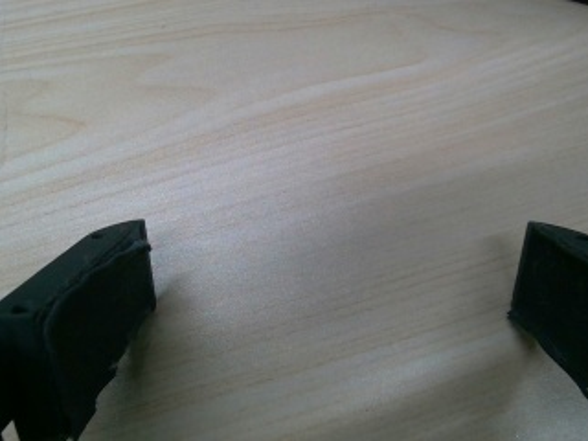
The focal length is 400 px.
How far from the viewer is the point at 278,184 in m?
0.118

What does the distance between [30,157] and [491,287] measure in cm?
13.9

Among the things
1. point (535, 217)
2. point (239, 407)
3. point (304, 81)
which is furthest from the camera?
point (304, 81)

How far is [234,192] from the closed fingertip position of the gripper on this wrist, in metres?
0.033

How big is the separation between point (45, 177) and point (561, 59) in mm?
177

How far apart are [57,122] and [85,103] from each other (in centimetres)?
1.0

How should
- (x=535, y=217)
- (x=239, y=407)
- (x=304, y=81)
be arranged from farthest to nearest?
(x=304, y=81) → (x=535, y=217) → (x=239, y=407)

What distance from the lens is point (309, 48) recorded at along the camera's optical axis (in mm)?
143

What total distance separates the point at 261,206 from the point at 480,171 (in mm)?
66

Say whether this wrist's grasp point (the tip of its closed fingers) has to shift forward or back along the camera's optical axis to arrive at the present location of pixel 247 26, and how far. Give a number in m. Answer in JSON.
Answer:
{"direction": "forward", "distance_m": 0.035}

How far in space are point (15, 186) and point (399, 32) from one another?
13.8cm

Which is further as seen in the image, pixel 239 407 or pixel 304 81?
pixel 304 81

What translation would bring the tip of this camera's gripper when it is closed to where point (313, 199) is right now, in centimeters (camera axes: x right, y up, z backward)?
(-0.6, 1.4, -0.2)

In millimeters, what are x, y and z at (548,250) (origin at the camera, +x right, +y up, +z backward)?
(51, -6, -78)

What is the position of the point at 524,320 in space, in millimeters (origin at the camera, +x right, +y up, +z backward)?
(53, -23, -91)

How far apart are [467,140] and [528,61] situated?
0.045m

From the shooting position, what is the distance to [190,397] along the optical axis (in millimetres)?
93

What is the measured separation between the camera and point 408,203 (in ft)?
0.376

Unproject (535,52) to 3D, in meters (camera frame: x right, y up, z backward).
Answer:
(0.087, 0.061, -0.142)

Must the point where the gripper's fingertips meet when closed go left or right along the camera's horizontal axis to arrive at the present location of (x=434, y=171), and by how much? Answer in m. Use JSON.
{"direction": "right", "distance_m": 0.031}

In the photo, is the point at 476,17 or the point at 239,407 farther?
the point at 476,17

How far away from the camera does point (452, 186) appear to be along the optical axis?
117 millimetres

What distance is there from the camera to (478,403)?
9.1 centimetres

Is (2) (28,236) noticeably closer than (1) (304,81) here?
Yes

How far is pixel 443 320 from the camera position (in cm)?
10.0

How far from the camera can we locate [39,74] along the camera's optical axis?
13.8cm

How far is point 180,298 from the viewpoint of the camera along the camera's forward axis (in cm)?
10.3
